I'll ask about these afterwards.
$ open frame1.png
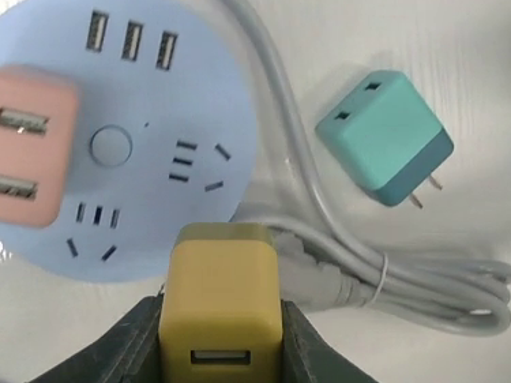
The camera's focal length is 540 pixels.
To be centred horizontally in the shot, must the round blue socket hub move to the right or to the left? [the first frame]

Right

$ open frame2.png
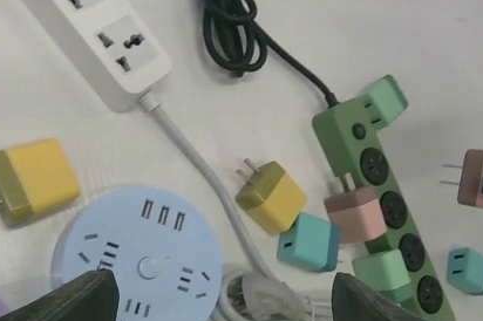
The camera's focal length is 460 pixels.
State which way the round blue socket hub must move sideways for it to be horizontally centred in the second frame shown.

Right

